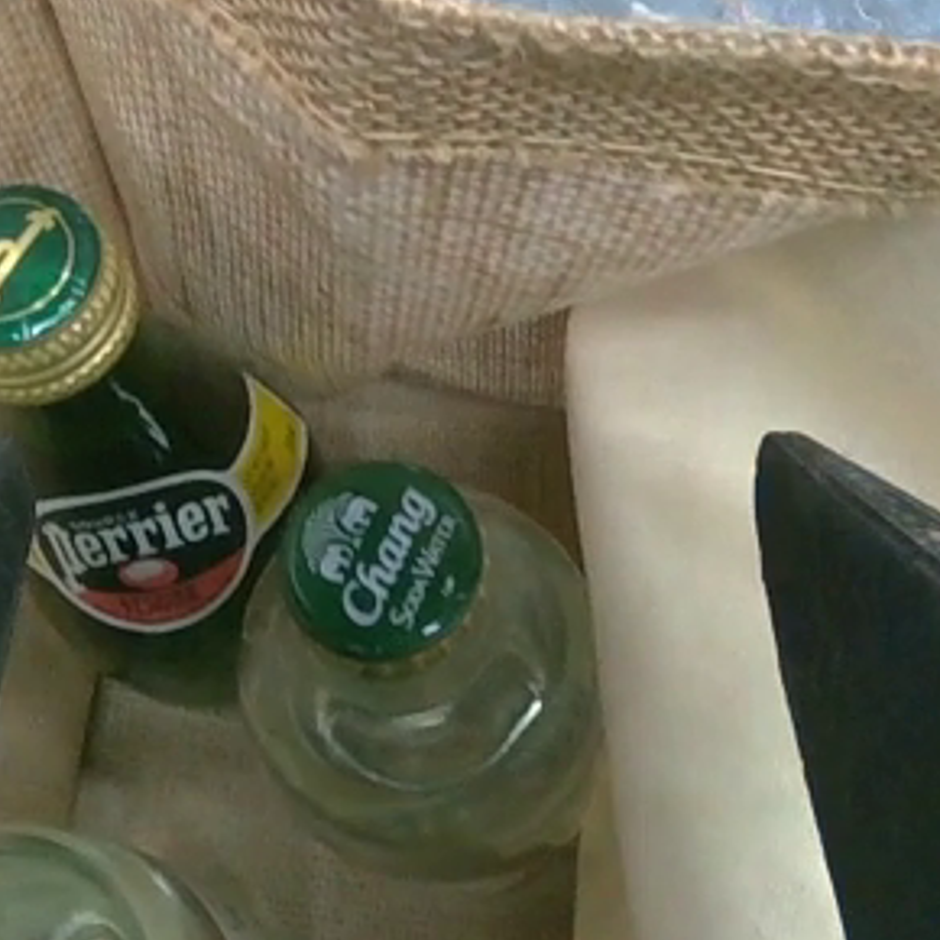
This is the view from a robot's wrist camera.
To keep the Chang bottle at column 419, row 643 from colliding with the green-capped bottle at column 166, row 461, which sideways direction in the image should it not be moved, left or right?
left
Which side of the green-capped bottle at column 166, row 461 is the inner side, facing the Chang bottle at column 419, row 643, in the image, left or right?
right
